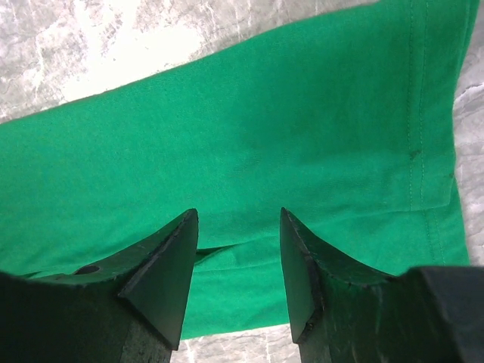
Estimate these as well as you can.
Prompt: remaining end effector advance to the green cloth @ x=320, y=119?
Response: The gripper's remaining advance to be level with the green cloth @ x=320, y=119 is 52 millimeters.

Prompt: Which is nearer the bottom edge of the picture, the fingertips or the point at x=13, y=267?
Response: The point at x=13, y=267 is nearer the bottom of the picture than the fingertips.

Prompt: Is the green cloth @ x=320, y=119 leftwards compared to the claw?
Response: no

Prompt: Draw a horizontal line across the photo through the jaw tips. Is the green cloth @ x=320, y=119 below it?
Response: No.

